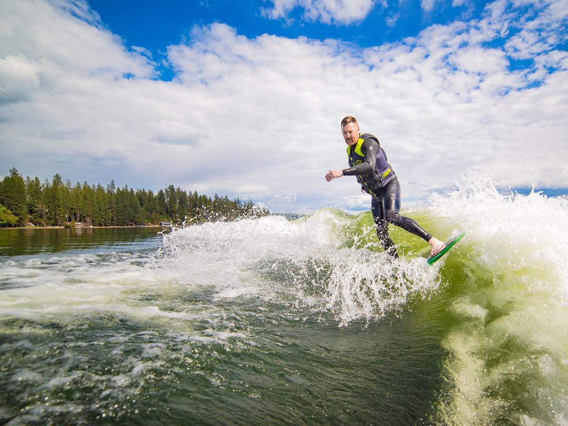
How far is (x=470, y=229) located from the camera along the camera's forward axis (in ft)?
18.5

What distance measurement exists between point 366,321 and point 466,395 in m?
1.87

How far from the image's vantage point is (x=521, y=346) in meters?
2.96

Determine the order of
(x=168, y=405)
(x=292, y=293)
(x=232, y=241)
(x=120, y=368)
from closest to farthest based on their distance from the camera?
(x=168, y=405) → (x=120, y=368) → (x=292, y=293) → (x=232, y=241)

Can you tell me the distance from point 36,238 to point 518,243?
33620 millimetres

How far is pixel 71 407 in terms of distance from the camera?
6.50 feet

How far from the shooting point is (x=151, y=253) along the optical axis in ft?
39.5

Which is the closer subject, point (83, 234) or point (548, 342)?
point (548, 342)

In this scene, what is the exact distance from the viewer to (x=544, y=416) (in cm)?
214

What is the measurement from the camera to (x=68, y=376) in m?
2.35

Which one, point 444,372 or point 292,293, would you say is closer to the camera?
point 444,372

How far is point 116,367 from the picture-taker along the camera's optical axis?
8.27 ft

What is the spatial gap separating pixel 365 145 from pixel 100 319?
216 inches

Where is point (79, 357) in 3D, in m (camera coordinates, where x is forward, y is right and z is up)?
(2.66, -1.82, -1.29)

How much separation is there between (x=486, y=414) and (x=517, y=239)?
3170 millimetres

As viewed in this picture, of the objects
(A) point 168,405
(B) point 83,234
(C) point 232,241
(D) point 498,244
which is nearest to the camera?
(A) point 168,405

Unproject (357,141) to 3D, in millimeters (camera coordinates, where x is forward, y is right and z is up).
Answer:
(6504, 1619, 1562)

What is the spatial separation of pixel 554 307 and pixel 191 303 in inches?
187

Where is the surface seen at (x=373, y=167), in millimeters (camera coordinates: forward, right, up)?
(6098, 1844, 931)

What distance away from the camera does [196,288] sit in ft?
18.8

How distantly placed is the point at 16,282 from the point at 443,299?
7742 millimetres

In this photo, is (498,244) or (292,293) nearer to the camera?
(498,244)

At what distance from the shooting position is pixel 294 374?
2646 millimetres
